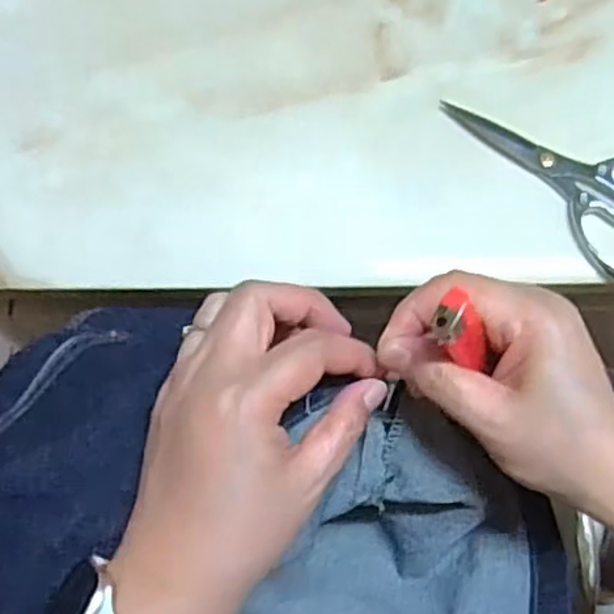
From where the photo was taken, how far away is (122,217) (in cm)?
51.5

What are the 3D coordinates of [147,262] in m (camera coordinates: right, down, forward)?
(-0.098, -0.026, 0.503)

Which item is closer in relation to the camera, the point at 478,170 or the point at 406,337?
the point at 406,337

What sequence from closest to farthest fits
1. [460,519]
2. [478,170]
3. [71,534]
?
[71,534]
[460,519]
[478,170]

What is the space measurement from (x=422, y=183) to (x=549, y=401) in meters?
0.242

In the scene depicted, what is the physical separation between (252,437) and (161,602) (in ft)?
0.246

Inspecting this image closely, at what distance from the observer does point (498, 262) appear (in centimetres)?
49.6

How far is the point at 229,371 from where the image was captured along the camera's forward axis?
0.321 m

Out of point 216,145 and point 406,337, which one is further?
point 216,145

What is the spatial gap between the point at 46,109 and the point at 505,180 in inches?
12.03

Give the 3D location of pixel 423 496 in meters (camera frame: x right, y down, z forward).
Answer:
(0.058, 0.096, 0.374)

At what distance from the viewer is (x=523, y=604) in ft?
1.194

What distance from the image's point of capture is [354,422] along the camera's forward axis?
334 millimetres

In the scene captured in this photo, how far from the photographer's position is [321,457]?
32.1 centimetres

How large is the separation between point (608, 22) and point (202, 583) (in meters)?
0.472

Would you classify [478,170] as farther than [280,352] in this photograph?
Yes

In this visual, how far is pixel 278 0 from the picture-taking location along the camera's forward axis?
0.564 m

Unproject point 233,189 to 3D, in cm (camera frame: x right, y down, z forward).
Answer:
(-4.6, -7.5, 51.8)

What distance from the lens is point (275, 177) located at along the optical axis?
0.519 meters

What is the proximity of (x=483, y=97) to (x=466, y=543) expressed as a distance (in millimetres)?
299

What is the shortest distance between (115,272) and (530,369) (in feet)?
0.955

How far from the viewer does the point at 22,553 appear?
344mm

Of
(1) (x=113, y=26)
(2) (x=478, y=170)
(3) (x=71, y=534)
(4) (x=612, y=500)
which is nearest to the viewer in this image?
(4) (x=612, y=500)
